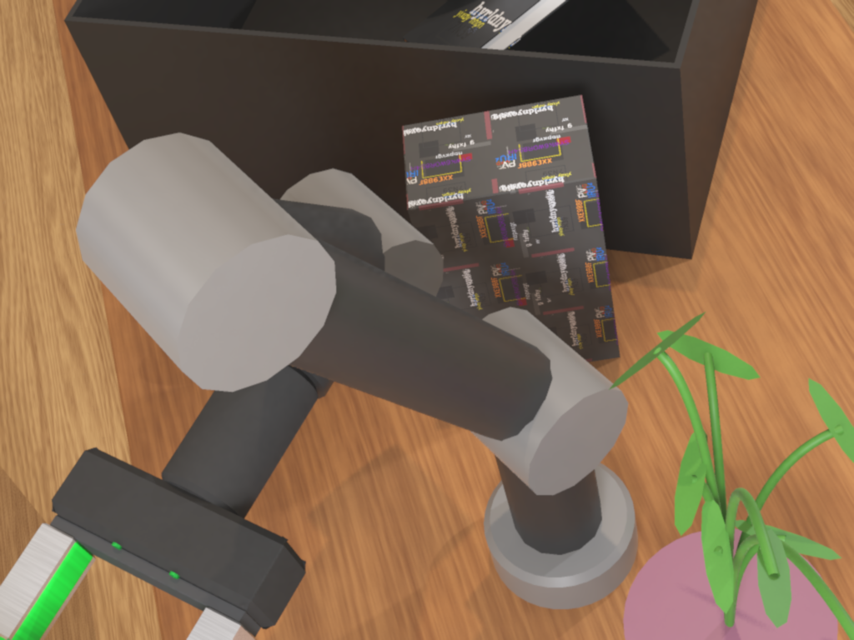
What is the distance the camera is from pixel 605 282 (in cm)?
83.9

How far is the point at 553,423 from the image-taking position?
66.6 centimetres

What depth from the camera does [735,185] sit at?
967mm

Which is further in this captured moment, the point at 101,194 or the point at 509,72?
the point at 509,72

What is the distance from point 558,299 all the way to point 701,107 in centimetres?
15.7

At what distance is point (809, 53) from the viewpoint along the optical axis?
1.027 metres

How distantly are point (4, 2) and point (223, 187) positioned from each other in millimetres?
2466

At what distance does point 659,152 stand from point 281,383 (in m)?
0.303

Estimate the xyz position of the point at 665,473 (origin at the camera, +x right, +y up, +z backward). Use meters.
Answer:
(0.140, -0.090, -0.845)

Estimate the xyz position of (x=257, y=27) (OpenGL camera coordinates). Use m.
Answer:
(-0.135, 0.233, -1.151)

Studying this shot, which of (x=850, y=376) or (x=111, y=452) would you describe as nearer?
(x=850, y=376)

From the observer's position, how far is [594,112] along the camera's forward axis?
0.852m

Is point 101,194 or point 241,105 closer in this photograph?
point 101,194

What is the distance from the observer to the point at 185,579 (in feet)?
2.133

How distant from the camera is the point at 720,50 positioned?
93.0 cm

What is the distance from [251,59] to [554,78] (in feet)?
0.648

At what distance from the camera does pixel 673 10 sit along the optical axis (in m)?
1.075
